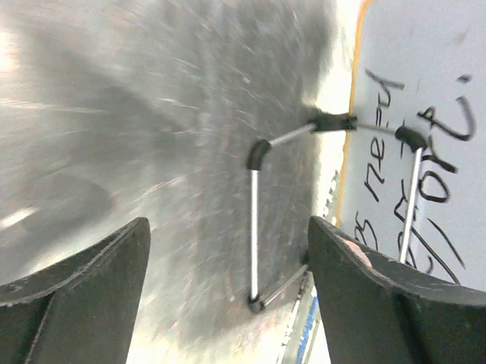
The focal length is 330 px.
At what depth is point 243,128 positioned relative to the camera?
0.750 ft

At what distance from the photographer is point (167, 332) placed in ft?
0.678

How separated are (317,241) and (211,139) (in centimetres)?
9.8

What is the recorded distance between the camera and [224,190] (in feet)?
0.739

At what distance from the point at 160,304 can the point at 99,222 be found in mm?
74

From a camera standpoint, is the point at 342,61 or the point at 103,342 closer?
the point at 103,342

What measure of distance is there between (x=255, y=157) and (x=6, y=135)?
0.532 feet

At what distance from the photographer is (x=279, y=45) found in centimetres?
24.4

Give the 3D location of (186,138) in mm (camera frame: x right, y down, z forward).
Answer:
(-31, -25, 185)

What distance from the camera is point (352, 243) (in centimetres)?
11.0

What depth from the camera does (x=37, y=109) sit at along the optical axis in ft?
0.389

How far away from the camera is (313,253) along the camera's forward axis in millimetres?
140

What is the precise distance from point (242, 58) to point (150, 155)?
9.1 centimetres

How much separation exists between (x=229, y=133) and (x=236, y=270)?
0.110 meters

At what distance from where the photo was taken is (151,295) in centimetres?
18.9

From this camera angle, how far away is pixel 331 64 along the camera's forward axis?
1.081 ft

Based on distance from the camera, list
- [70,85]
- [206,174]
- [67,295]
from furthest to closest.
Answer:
[206,174] → [70,85] → [67,295]

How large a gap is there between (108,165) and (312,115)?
0.719 feet

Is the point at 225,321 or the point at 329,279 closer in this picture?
the point at 329,279

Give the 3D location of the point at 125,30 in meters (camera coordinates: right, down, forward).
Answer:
(-0.050, -0.065, 0.141)

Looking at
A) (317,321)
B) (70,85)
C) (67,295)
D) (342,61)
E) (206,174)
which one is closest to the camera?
(67,295)

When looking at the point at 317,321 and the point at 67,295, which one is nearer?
the point at 67,295

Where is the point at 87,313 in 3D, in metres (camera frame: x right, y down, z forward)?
(-0.041, 0.035, 0.086)
